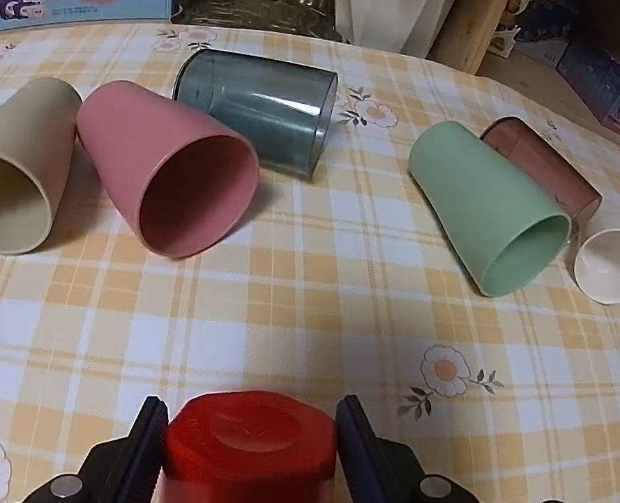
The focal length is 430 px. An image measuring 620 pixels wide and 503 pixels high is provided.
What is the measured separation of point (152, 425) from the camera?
0.092 m

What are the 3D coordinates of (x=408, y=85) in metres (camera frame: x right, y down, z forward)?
(0.105, -0.173, 0.416)

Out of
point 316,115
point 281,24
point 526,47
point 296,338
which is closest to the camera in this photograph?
point 296,338

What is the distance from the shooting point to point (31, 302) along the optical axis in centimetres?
18.7

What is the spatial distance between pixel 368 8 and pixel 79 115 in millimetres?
355

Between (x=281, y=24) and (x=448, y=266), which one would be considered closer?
(x=448, y=266)

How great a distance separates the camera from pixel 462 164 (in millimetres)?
251

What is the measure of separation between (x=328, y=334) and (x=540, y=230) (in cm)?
16.0

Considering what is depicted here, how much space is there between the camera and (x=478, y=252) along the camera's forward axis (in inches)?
9.11

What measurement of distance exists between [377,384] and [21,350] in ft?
0.586

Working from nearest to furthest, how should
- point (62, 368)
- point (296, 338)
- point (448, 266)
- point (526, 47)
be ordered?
point (62, 368) → point (296, 338) → point (448, 266) → point (526, 47)

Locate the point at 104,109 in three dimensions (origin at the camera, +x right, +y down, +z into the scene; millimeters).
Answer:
(-111, -83, 211)

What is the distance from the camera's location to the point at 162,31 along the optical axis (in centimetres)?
39.4

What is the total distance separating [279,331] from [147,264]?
3.10 inches

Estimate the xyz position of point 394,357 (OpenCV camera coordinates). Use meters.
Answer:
(0.045, 0.054, 0.217)

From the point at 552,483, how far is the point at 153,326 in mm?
237

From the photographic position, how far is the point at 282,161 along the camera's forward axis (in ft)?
0.854

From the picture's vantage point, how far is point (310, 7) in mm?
577

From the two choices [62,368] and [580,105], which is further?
[580,105]

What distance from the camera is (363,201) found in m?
0.284

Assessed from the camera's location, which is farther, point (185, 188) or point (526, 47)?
point (526, 47)

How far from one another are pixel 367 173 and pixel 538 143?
133mm

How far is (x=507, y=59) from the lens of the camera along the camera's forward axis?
65.8 centimetres
